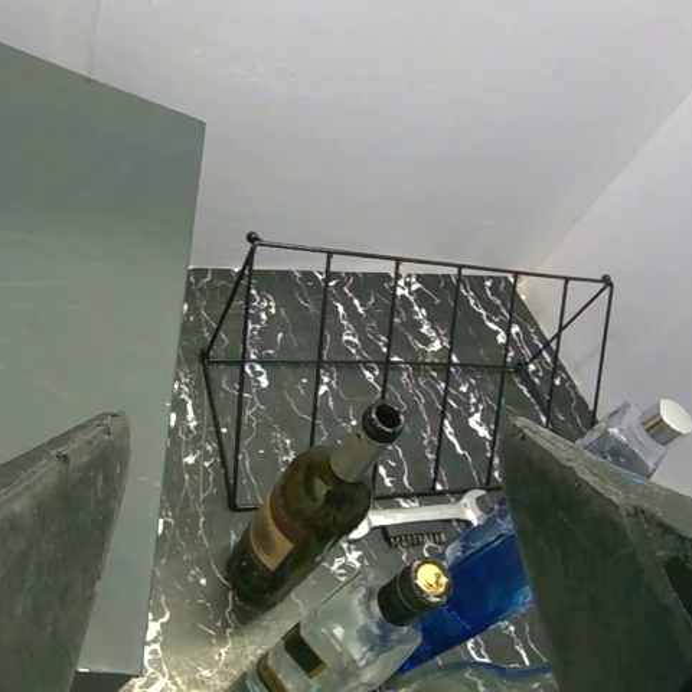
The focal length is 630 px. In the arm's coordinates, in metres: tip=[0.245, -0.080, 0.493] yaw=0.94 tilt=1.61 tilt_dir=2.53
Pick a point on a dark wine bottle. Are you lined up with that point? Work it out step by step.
Dark wine bottle: pixel (317, 500)
Spot straight below the gripper: (161, 646)
Error right in the picture ≈ 0.113 m
Error up in the picture ≈ 0.145 m
Picture right, in the arm's axes = (cos(yaw), sin(yaw)) = (cos(0.94), sin(0.94)) = (0.590, 0.808)
Picture up, in the arm's axes = (-sin(yaw), cos(yaw)) = (-0.808, 0.590)
Move = error right × picture right + error up × picture up = 0.113 × (0.590, 0.808) + 0.145 × (-0.808, 0.590) = (-0.050, 0.177) m
Target = tip + move = (0.245, -0.080) + (-0.050, 0.177) = (0.195, 0.097) m
Length of the move = √((-0.050)² + 0.177²) = 0.184 m
Lined up (within 0.02 m)? 0.184 ≥ 0.02, so no
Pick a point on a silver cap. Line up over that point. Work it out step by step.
Silver cap: pixel (666, 418)
Spot straight below the gripper: (161, 646)
Error right in the picture ≈ 0.364 m
Error up in the picture ≈ 0.205 m
Picture right, in the arm's axes = (cos(yaw), sin(yaw)) = (cos(0.94), sin(0.94)) = (0.590, 0.808)
Picture up, in the arm's axes = (-sin(yaw), cos(yaw)) = (-0.808, 0.590)
Move = error right × picture right + error up × picture up = 0.364 × (0.590, 0.808) + 0.205 × (-0.808, 0.590) = (0.049, 0.415) m
Target = tip + move = (0.245, -0.080) + (0.049, 0.415) = (0.294, 0.335) m
Length of the move = √(0.049² + 0.415²) = 0.418 m
Lined up before the move (within 0.02 m)? 0.418 ≥ 0.02, so no
